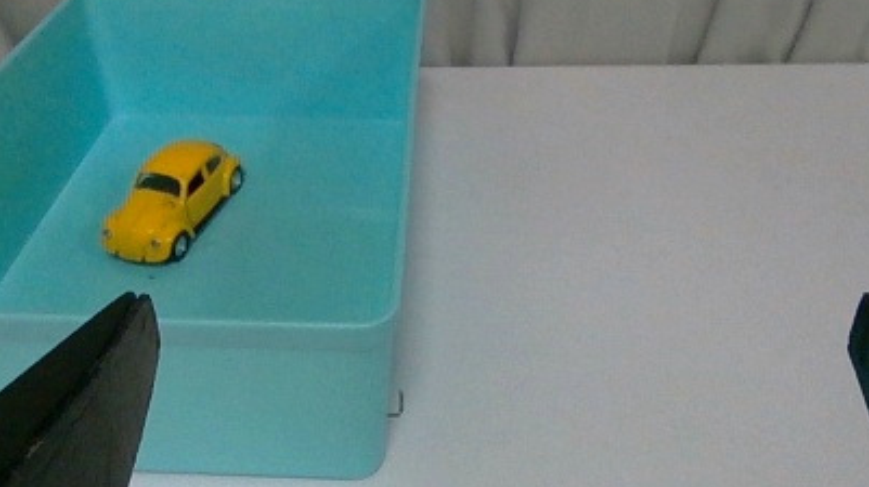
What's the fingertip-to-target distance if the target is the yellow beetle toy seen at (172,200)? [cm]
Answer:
39.3 centimeters.
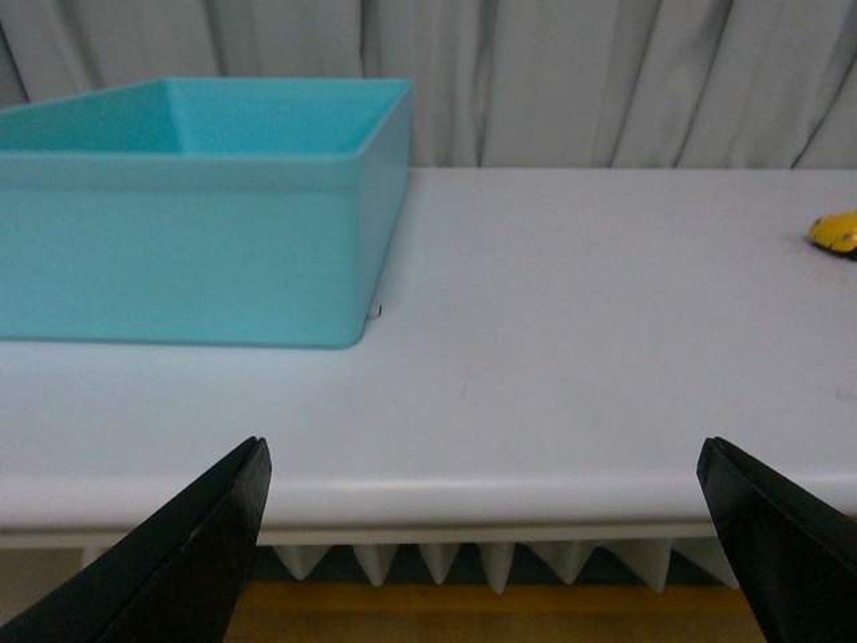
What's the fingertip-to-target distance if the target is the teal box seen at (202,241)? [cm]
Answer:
23.2 centimeters.
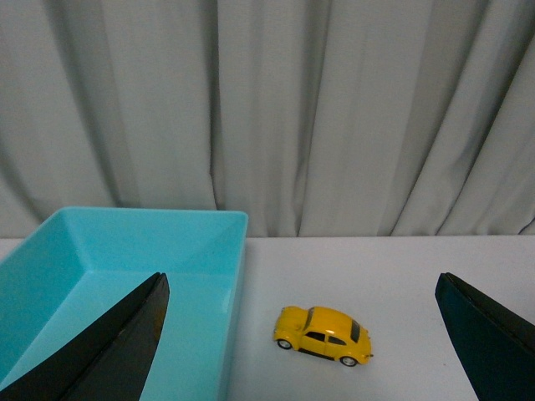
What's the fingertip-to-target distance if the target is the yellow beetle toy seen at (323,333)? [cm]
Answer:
27.0 centimeters.
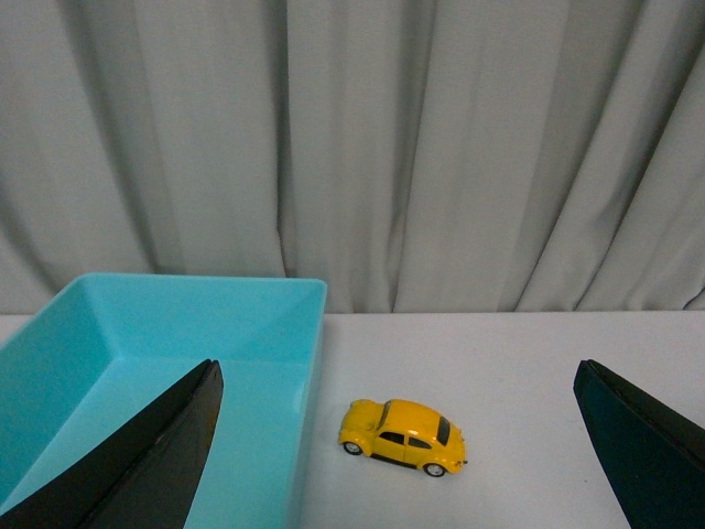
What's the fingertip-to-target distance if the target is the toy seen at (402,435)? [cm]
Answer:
27.2 centimeters.
